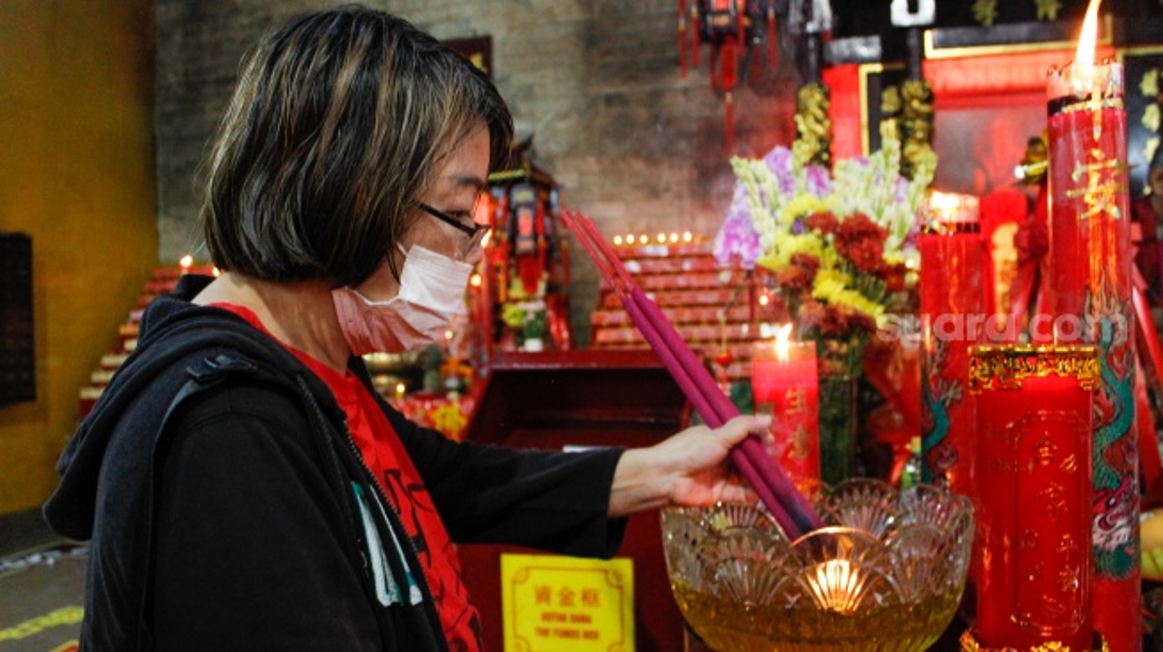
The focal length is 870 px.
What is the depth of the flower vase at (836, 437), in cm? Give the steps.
Edge pixels: (837, 376), (837, 484)
Physical size ≈ 16.6 cm
Size in the image = 484 - 376 = 108 px
Depth = focal length · physical size / size in the image = 870 · 16.6 / 108 = 133.7 cm
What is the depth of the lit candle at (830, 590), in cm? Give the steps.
Edge pixels: (807, 583), (864, 583)
Physical size ≈ 4.6 cm
Size in the image = 864 - 807 = 57 px
Depth = focal length · physical size / size in the image = 870 · 4.6 / 57 = 70.2 cm
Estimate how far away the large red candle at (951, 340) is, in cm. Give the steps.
Edge pixels: (951, 224), (951, 490)
Physical size ≈ 31.9 cm
Size in the image = 490 - 224 = 266 px
Depth = focal length · physical size / size in the image = 870 · 31.9 / 266 = 104.3 cm
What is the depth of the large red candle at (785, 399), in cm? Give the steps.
Edge pixels: (787, 324), (794, 479)
Physical size ≈ 20.7 cm
Size in the image = √((794 - 787)² + (479 - 324)²) = 155 px
Depth = focal length · physical size / size in the image = 870 · 20.7 / 155 = 116.2 cm
